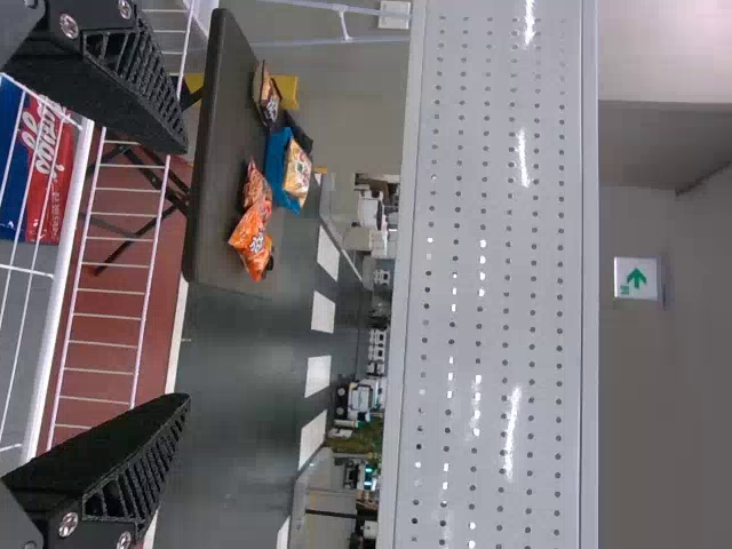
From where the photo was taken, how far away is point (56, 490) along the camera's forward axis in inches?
3.87

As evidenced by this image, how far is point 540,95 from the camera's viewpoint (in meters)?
0.453

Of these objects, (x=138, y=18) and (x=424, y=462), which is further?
(x=424, y=462)

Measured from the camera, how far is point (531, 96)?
0.453 metres

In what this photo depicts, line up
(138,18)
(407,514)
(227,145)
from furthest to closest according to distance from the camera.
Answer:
1. (227,145)
2. (407,514)
3. (138,18)

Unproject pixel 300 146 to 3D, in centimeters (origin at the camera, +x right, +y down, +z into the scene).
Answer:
(-26.1, -46.2, 166.2)

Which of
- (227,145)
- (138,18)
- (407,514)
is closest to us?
(138,18)

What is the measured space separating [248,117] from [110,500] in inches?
58.43

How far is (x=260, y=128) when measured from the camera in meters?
1.538

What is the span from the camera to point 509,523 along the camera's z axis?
391mm

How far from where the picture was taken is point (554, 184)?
438mm

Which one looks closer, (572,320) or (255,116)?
(572,320)

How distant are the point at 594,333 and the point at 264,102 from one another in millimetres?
1359

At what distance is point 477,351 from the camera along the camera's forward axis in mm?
417

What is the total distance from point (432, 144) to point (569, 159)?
134 millimetres

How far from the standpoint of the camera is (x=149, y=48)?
4.57 inches

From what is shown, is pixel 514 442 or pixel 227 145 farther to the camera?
pixel 227 145

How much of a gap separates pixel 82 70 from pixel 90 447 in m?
0.093

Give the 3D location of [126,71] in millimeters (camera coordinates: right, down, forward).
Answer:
(-61, -50, 111)

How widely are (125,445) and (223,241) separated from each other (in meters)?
1.241

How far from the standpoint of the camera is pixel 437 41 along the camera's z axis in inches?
18.37

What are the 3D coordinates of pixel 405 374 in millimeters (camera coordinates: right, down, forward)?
(32, 95, 417)

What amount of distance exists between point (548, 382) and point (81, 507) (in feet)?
1.270
